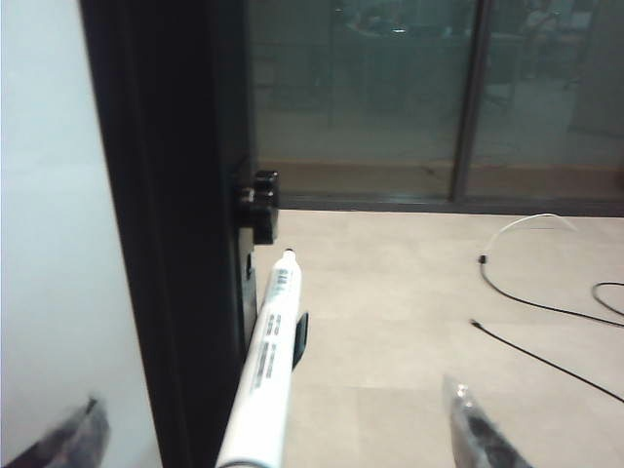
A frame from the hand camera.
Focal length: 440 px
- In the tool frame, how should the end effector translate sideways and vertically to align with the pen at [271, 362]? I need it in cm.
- Aligning the claw with the pen at [271, 362] in gripper coordinates takes 0.5 cm left and 2.1 cm down.
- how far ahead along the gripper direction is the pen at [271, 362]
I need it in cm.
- Something like 3.1 cm.
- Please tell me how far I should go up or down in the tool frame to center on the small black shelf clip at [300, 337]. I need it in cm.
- Go 2.9 cm down.
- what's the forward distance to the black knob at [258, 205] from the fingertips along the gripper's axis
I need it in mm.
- 47 mm more.
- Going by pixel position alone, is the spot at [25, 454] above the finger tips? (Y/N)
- N.
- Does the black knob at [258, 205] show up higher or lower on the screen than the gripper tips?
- The black knob at [258, 205] is higher in the 2D image.
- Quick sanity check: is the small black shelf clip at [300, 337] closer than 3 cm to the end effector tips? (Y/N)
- N
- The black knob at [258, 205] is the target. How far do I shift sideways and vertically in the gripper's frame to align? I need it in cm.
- The gripper should go 0.8 cm left and 2.4 cm up.
